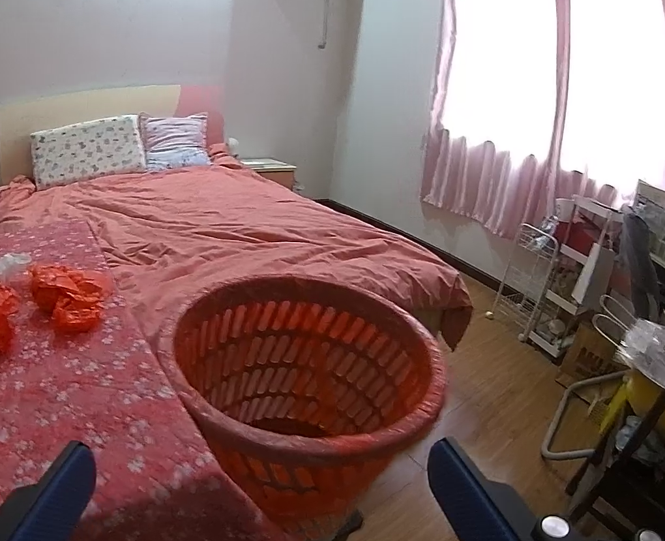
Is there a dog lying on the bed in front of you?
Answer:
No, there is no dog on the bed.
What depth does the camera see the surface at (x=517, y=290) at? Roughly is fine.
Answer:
Roughly 8ft
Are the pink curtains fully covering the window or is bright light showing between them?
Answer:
The curtains are parted, with bright light coming through the window.
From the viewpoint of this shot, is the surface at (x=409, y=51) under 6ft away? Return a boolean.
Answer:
False
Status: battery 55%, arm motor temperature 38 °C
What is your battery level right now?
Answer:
55%
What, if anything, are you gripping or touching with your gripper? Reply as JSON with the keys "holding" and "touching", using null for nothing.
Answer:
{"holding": null, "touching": null}
